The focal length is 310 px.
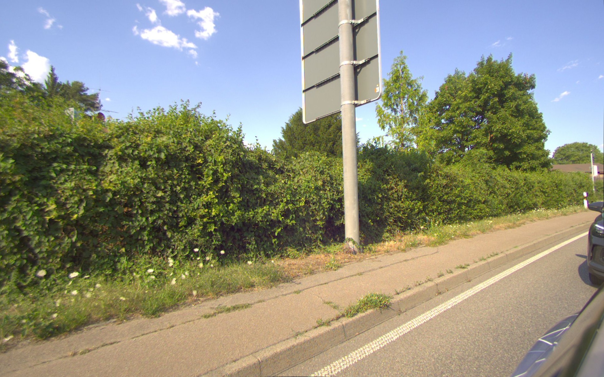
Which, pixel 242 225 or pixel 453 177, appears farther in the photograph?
pixel 453 177

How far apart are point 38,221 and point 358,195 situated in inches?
204

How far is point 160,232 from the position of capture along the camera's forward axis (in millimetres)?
4679

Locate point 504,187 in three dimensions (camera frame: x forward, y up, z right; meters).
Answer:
(14.14, -0.12, 9.33)

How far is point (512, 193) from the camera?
46.3 feet

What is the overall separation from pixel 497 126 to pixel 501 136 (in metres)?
4.42

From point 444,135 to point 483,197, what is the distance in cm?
1113

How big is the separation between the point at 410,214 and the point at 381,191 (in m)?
1.26

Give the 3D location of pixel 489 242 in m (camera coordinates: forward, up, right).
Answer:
(7.50, -1.33, 4.61)

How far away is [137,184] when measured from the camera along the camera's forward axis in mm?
4350

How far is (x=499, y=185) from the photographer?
13920 mm

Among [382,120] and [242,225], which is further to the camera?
[382,120]

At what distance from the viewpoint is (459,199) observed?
10054 mm

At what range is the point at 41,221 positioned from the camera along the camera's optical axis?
148 inches

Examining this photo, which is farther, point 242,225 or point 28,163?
point 242,225

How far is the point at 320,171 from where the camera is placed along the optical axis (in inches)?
273

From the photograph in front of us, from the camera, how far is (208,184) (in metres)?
5.12

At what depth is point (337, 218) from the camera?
23.1 feet

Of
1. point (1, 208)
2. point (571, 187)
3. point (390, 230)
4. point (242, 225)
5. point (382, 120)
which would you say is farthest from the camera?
point (571, 187)

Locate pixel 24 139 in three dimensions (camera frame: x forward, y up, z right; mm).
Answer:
(3825, 531, -3357)

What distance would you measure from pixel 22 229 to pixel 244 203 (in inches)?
115

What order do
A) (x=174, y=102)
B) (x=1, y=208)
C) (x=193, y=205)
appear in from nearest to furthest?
1. (x=1, y=208)
2. (x=193, y=205)
3. (x=174, y=102)

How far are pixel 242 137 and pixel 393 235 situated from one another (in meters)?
4.58
